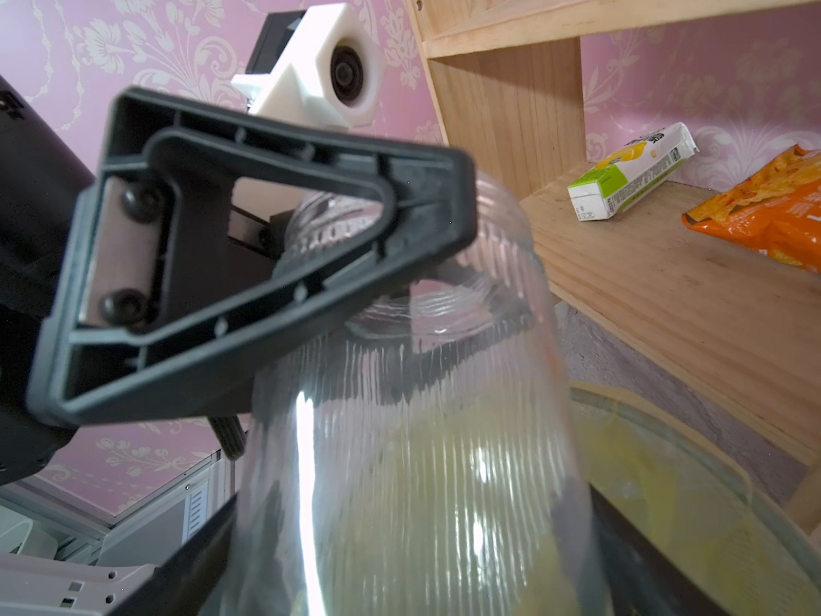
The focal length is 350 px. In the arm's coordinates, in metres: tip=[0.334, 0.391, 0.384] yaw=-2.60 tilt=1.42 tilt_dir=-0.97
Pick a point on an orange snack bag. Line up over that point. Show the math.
Orange snack bag: pixel (816, 210)
Spot straight below the gripper: (413, 499)
Offset right in the image ~ 0.273 m
Offset up in the image ~ 0.192 m
Image right, in the arm's axes = (cos(yaw), sin(yaw)) = (cos(-2.60), sin(-2.60)) = (-0.857, -0.516)
Image up, in the arm's axes = (-sin(yaw), cos(yaw)) = (0.516, -0.857)
Move = offset right * image right + offset up * image up = 0.273 * (-0.857, -0.516) + 0.192 * (0.516, -0.857) = (-0.135, -0.305) m
Target = tip + move = (0.334, 0.391) + (-0.135, -0.305) = (0.199, 0.086) m
Distance to move = sqrt((-0.135)**2 + (-0.305)**2) = 0.334 m
Lined up already (within 0.02 m)? 0.334 >= 0.02, so no
